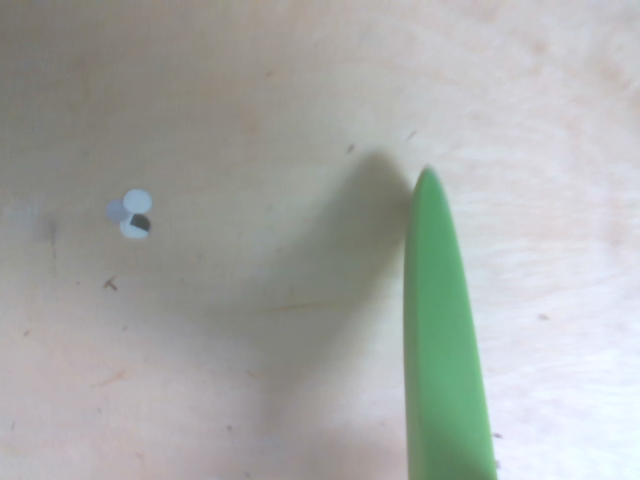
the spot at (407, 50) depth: 20.8 cm
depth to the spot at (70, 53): 20.1 cm
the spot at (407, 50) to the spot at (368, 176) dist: 4.5 cm
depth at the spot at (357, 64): 20.7 cm
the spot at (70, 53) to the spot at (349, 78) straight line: 9.2 cm
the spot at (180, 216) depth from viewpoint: 20.5 cm
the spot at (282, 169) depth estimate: 20.7 cm
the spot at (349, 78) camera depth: 20.7 cm
